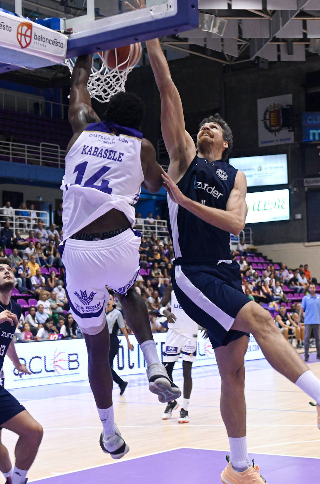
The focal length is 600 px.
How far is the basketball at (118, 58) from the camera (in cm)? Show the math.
Edge pixels: (102, 60), (141, 50)
Physical size ≈ 28.3 cm
Apparent size = √((141 − 102)² + (60 − 50)²) = 40 px
Depth = focal length × physical size / apparent size = 600 × 28.3 / 40 = 424.5 cm
